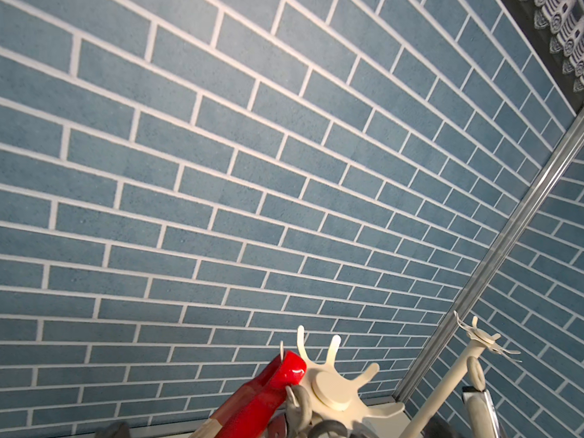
Comparing point (266, 204) with point (417, 152), the nearer to the camera is point (266, 204).
Comparing how far point (227, 163) and point (310, 394) are from the camera, the nearer is point (310, 394).
Taking depth into account, point (114, 281) and point (122, 389) are 211 millimeters apart.
Point (122, 389) lies at roughly 480 millimeters from the camera.
